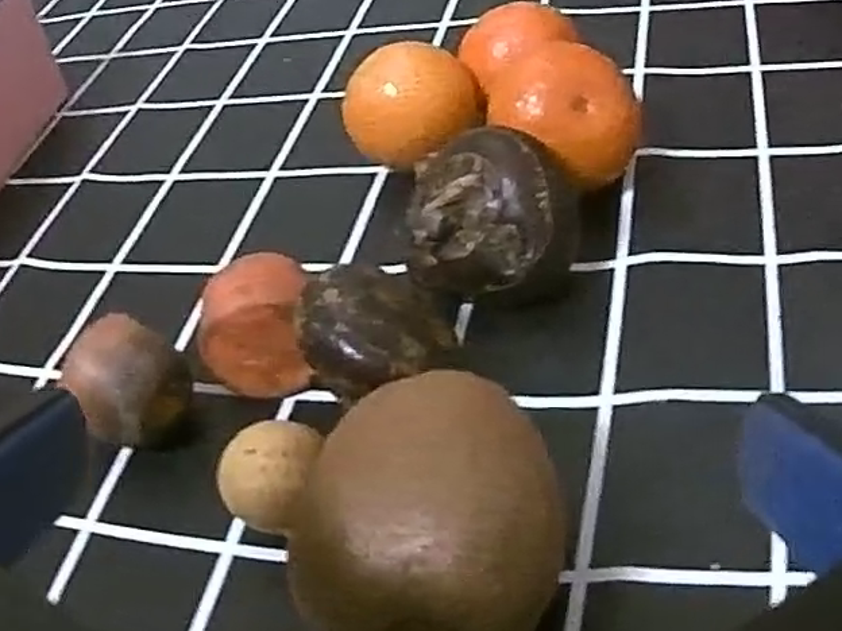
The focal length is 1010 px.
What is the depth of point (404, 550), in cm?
15.3
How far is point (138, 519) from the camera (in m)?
0.221
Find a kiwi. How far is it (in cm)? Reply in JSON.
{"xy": [428, 527], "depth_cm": 15.5}
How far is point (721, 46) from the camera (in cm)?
33.0
